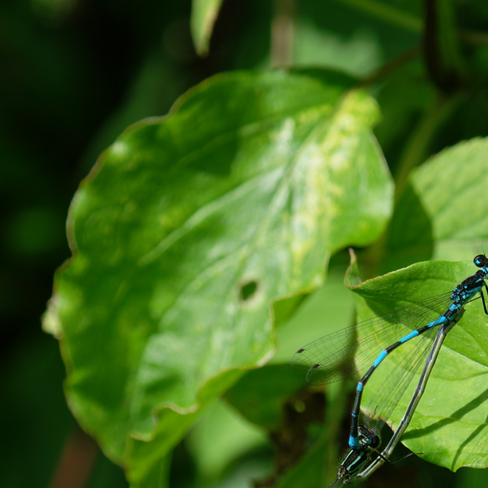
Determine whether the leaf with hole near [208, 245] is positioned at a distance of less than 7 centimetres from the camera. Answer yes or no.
no

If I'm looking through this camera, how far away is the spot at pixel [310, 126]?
~17.3 centimetres

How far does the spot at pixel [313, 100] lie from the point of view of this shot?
~17.4 centimetres

